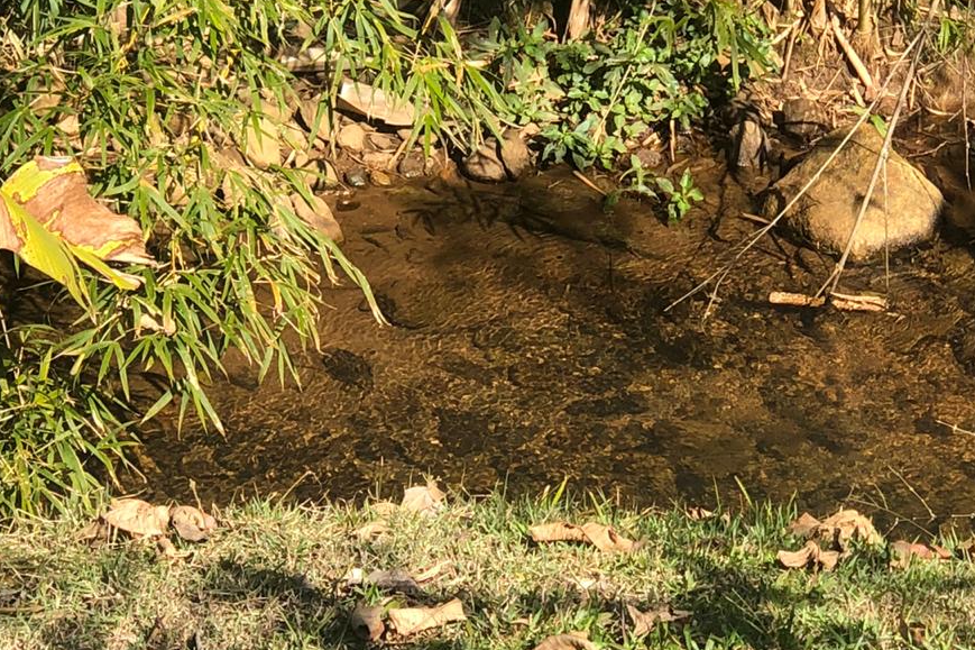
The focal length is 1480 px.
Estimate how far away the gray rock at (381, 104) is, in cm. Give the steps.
Endpoints: (338, 90), (415, 121)
Real size ~ 37.9 cm
Size in the image = sqrt((415 - 338)**2 + (121 - 90)**2) = 83 px
Distance from the camera = focal length * real size / size in the image = 1480 * 37.9 / 83 = 675.8 cm
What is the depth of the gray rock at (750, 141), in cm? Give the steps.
Endpoints: (753, 117), (746, 171)
Real size ~ 25.0 cm
Size in the image = sqrt((753 - 746)**2 + (171 - 117)**2) = 54 px
Distance from the camera = focal length * real size / size in the image = 1480 * 25.0 / 54 = 685.2 cm
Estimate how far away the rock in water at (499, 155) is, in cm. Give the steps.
Endpoints: (465, 173), (527, 139)
Real size ~ 32.0 cm
Size in the image = sqrt((527 - 465)**2 + (173 - 139)**2) = 71 px
Distance from the camera = focal length * real size / size in the image = 1480 * 32.0 / 71 = 667.0 cm
